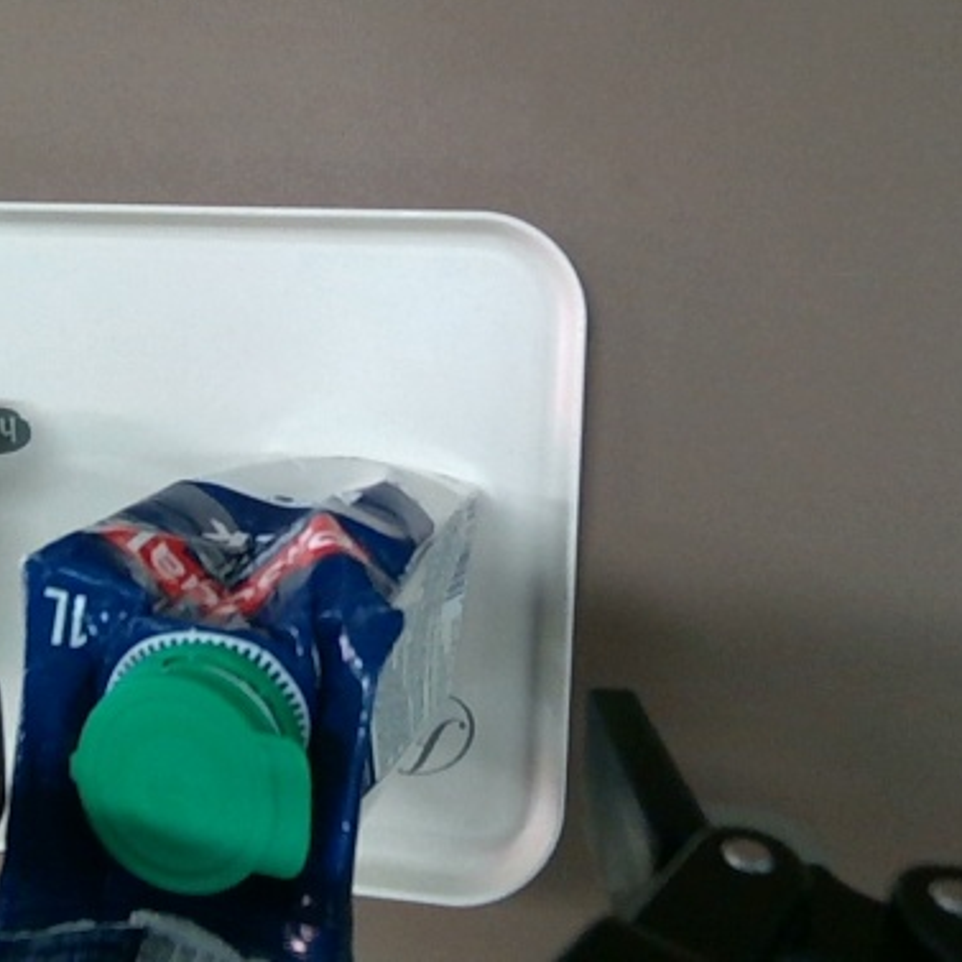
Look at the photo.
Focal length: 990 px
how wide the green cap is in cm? About 3.4 cm, judging by the image.
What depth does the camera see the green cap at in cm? Looks like 13.2 cm.
